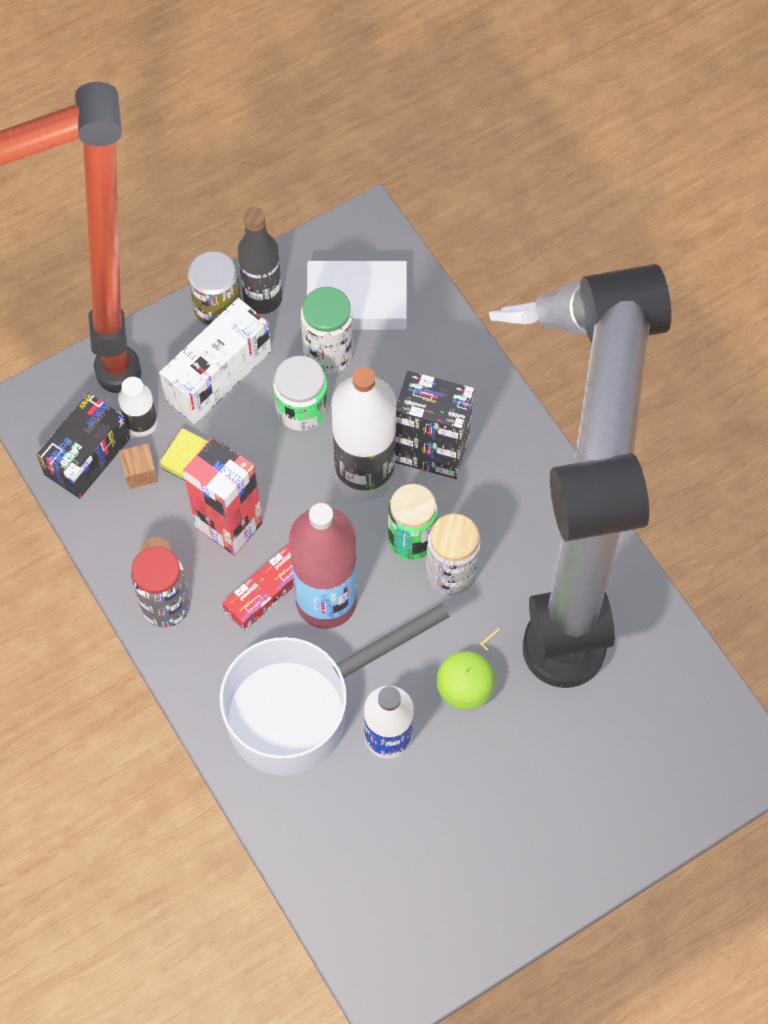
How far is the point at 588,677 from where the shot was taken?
8.639 feet

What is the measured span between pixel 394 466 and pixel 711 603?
0.928 metres

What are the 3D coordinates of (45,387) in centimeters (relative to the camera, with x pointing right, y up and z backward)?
(-50.8, 18.7, -283.6)

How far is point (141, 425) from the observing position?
9.089ft

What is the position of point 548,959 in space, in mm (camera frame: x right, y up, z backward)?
(276, -752, -3174)

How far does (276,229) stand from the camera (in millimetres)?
3736

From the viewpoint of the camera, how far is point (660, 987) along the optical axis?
3.157 m

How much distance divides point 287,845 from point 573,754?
16.28 inches

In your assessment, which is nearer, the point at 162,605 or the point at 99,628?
the point at 162,605

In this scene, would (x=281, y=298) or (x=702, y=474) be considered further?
(x=702, y=474)

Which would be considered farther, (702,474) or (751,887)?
(702,474)

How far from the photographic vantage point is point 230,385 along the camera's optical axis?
282.2cm

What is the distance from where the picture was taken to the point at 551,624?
8.280ft

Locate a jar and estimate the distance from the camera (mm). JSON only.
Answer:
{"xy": [300, 393], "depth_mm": 2718}

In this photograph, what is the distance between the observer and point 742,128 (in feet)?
12.591

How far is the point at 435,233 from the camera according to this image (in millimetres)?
3735

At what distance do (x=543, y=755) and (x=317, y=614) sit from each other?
1.212ft

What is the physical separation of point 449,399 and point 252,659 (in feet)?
1.487
